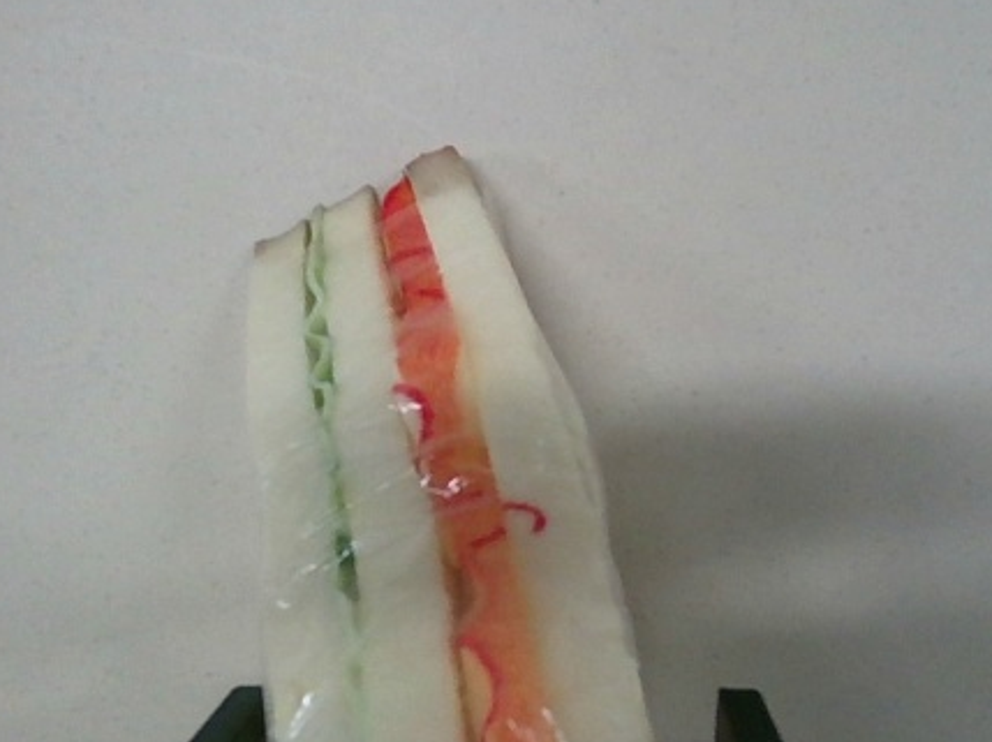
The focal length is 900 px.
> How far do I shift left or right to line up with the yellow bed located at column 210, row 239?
No yellow bed in view, so I can't say.
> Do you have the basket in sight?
no
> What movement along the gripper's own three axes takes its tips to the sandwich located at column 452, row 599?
left: 0.4 centimeters / up: 3.6 centimeters / back: 3.9 centimeters
